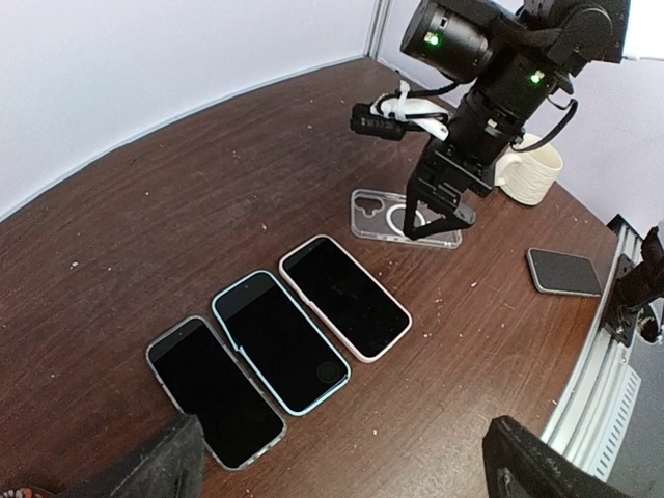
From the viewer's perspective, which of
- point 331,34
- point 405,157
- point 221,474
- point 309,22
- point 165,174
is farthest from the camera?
point 331,34

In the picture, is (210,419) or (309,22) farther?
(309,22)

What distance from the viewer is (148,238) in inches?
15.29

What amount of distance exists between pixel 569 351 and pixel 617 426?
0.136 meters

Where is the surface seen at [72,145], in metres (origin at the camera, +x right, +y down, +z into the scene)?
(-0.423, -0.179, 0.417)

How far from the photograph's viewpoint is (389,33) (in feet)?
2.430

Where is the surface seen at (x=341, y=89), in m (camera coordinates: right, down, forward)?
(0.001, -0.338, 0.641)

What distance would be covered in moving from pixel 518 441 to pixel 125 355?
14.15 inches

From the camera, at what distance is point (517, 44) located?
197 mm

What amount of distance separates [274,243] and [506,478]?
0.368 meters

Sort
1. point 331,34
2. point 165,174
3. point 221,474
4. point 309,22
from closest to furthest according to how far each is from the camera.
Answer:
point 221,474, point 165,174, point 309,22, point 331,34

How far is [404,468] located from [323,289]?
0.204 meters

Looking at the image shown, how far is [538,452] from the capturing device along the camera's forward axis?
0.219ft

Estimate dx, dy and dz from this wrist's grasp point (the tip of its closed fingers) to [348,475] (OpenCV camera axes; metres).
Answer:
(0.005, 0.147, 0.189)

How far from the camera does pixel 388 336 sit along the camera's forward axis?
35.9 centimetres

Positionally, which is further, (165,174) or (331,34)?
(331,34)

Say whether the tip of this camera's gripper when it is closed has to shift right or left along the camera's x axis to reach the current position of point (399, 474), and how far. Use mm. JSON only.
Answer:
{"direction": "right", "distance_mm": 55}

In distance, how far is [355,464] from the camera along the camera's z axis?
0.289m

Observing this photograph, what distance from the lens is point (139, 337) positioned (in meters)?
0.320

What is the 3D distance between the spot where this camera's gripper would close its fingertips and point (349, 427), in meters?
0.241

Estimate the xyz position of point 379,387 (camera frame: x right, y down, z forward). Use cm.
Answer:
(3.8, 12.9, 33.5)

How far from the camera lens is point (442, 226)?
12.72 inches

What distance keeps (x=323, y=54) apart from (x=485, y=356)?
69.1 centimetres

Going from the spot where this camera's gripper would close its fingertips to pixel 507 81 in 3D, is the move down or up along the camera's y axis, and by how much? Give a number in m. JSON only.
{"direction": "up", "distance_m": 0.190}

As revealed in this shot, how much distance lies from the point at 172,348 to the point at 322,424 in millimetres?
164

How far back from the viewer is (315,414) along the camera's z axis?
1.021ft
